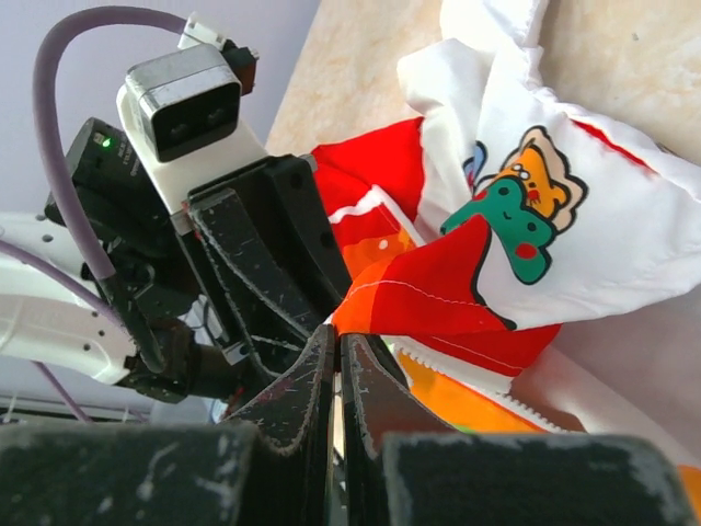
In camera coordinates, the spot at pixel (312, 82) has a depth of 0.693 meters.
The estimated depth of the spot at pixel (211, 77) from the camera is 0.188 meters.
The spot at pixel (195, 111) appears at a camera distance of 0.192 meters.
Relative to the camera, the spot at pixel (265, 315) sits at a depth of 0.241 meters.
